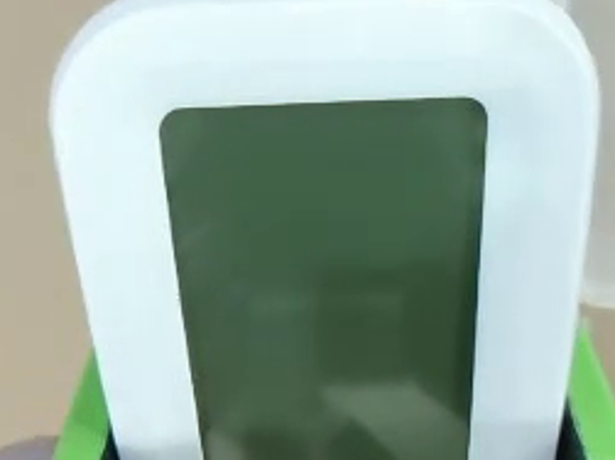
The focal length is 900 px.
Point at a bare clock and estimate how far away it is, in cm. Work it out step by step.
Pixel: (322, 241)
Endpoints: (85, 304), (575, 293)
Span in pixels = sqrt((575 - 85)^2 + (304 - 293)^2) = 490 px
Physical span ≈ 6.1 cm
Depth = focal length * physical span / span in pixels = 900 * 6.1 / 490 = 11.2 cm
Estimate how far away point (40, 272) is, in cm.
55.1
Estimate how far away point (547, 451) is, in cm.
11.6
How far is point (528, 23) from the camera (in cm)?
9.5
